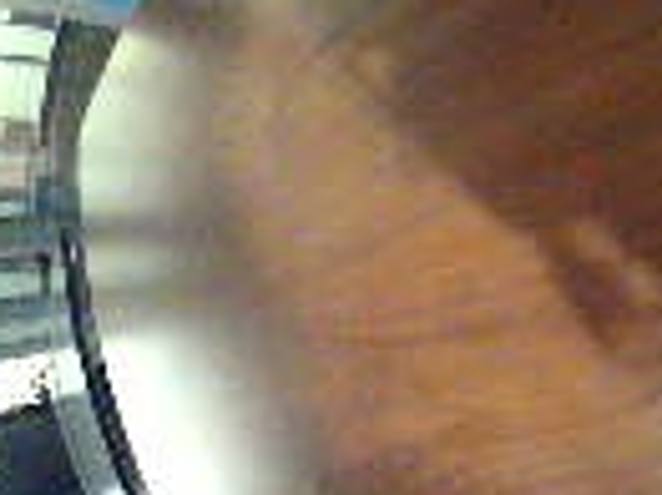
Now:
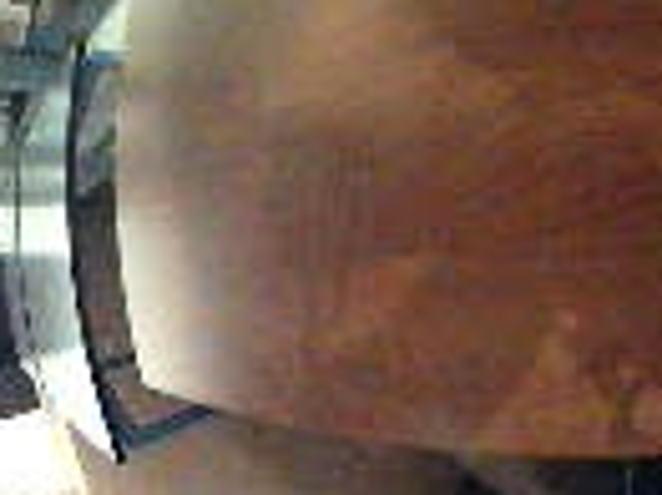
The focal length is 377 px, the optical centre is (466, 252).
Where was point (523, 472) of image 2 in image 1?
out of view
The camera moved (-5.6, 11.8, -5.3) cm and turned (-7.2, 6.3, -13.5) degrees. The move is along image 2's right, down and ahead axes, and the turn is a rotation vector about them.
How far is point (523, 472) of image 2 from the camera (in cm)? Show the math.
In image 1: out of view, so can't triangulate
Depth ~ 99.5 cm
